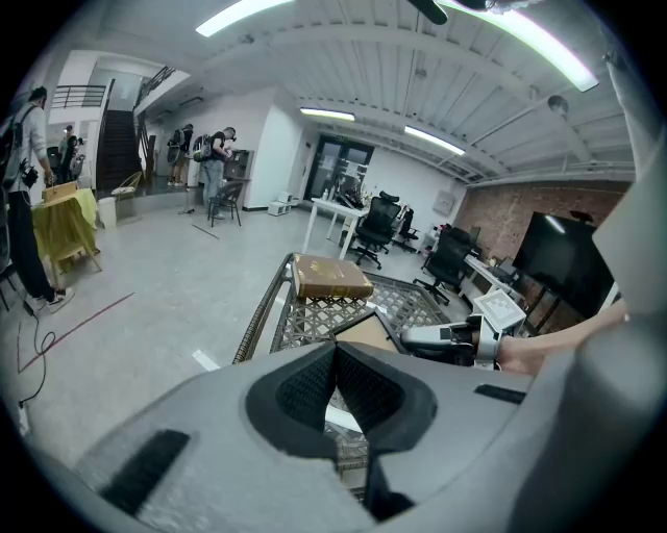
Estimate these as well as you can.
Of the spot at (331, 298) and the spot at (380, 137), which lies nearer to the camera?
The spot at (331, 298).
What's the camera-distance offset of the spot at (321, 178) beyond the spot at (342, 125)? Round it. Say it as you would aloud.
One hundred forty-eight centimetres.
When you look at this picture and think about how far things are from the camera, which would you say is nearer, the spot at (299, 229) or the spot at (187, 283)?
The spot at (187, 283).
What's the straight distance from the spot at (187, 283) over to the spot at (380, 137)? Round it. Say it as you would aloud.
Five hundred sixteen centimetres.
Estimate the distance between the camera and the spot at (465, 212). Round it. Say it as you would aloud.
Three hundred forty-seven centimetres.
